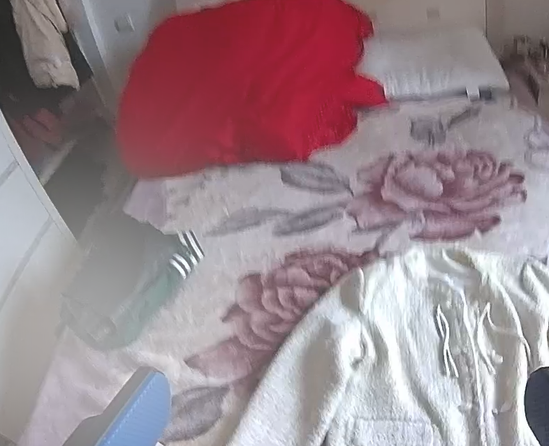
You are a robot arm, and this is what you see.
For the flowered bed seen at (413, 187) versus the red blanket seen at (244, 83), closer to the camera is the flowered bed.
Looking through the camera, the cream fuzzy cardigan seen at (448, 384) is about 2ft away.
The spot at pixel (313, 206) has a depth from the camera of 4ft.
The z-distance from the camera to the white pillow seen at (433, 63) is 5ft.
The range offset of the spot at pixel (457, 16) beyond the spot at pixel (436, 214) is 2ft.
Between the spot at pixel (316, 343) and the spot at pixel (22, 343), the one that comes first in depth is the spot at pixel (316, 343).
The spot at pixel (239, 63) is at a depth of 4ft.
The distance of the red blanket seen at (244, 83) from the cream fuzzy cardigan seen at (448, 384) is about 3ft.
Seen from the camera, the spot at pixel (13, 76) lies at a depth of 5ft.
